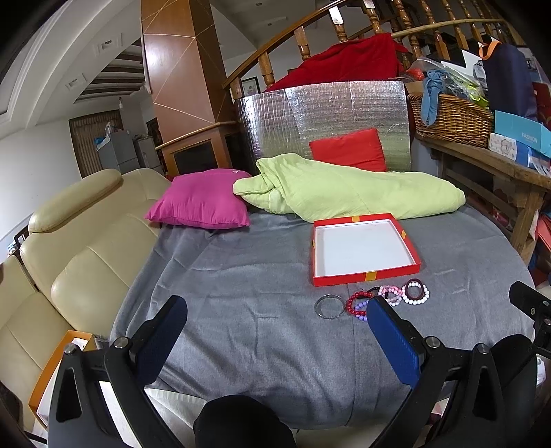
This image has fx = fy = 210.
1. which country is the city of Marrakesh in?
Morocco
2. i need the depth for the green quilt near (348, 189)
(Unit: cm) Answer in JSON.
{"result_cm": 66.4}
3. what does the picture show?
Black gripper fingers over a grey-sheeted bed with a red-rimmed tray, some bracelets, cushions and a folded quilt.
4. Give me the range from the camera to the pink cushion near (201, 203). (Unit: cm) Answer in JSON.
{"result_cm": 74.1}
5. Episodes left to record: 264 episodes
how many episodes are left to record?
264 episodes
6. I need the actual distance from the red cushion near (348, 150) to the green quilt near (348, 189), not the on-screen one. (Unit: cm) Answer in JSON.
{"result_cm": 53.0}
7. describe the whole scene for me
A bed with a grey sheet fills the middle of the view, with cushions and a folded light green quilt towards the far end. A white tray with a red rim sits on the sheet with several bracelets near it. There's a wooden railing behind the bed, a cream padded surface on the left, and a wooden surface holding a wicker basket on the right.
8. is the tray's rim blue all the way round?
No, the rim is mostly red.
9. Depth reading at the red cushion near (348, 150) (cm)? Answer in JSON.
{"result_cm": 105.3}
